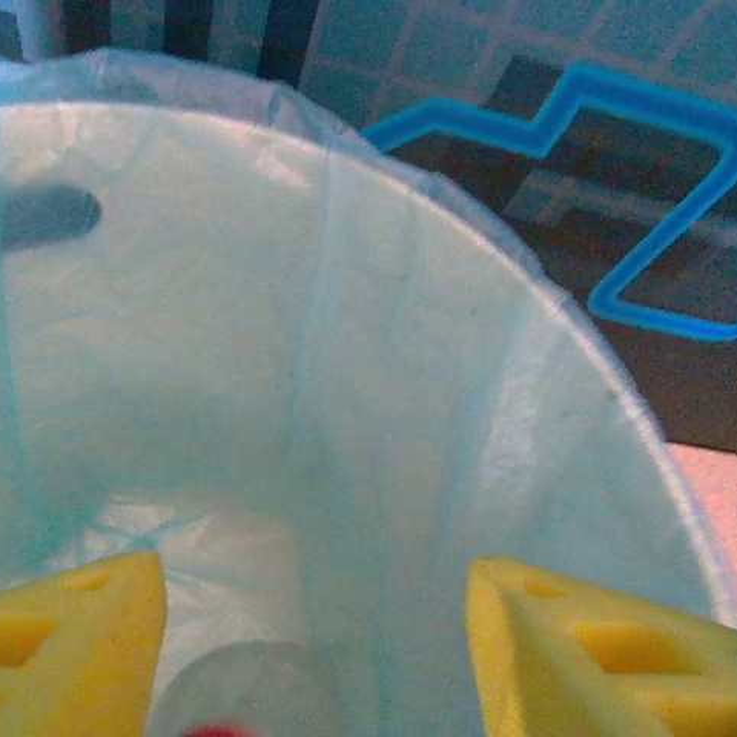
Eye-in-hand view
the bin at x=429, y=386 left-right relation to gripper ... right
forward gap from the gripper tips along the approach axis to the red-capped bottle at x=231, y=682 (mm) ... 148
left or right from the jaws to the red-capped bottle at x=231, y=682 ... left
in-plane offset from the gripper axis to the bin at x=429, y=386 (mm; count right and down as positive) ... (40, 30)
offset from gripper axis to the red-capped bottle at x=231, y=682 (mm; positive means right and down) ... (-46, 236)
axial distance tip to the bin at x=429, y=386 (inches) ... 4.7
